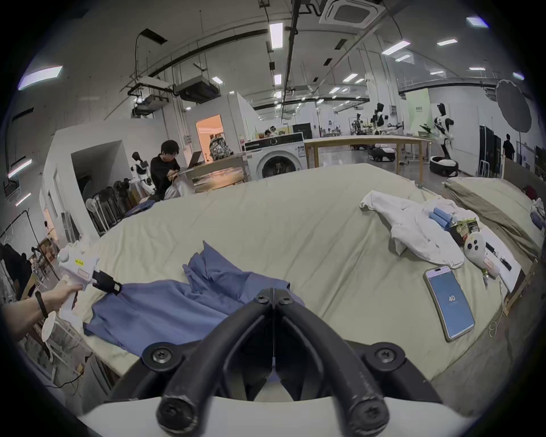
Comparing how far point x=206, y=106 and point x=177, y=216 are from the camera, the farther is point x=206, y=106.
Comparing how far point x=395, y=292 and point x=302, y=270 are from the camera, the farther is point x=302, y=270.
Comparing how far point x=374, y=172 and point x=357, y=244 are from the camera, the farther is point x=374, y=172.
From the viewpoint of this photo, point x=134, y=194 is 147.5 in away.
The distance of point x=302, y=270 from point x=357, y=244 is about 5.7 in.
